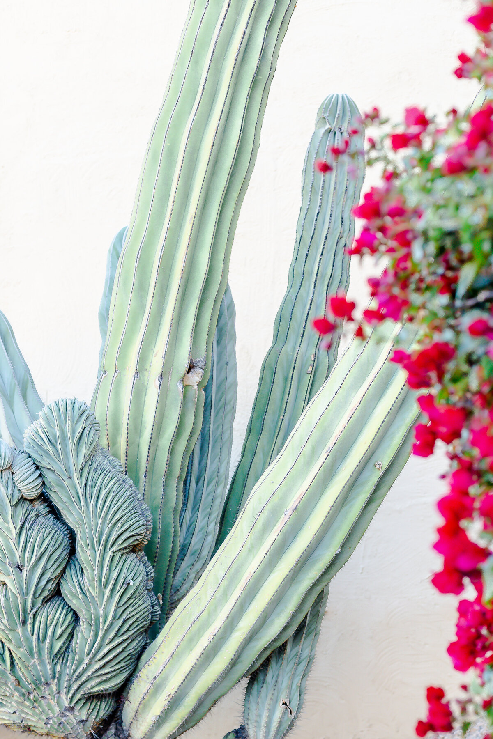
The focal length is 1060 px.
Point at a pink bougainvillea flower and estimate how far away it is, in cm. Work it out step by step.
Location: (435, 714)
Edge pixels: (432, 731), (441, 688)
Span in pixels = sqrt((441 - 432)**2 + (731 - 688)**2) = 44 px
Real span ~ 5.2 cm
Distance from the camera = focal length * real span / span in pixels = 1060 * 5.2 / 44 = 125.3 cm
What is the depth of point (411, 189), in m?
1.233
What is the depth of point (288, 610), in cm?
181.3
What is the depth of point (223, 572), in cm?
182.5
